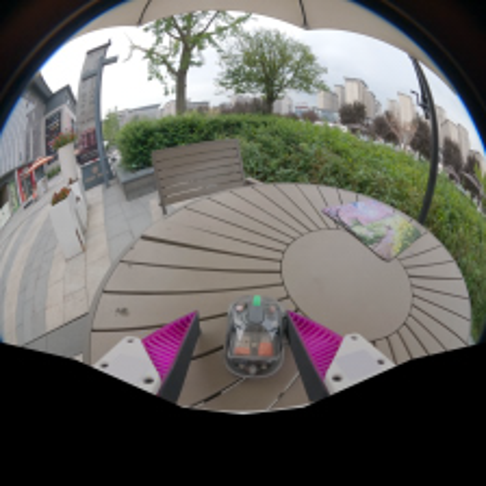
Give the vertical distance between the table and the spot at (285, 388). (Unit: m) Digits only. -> 0.000
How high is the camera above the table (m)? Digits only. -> 0.200
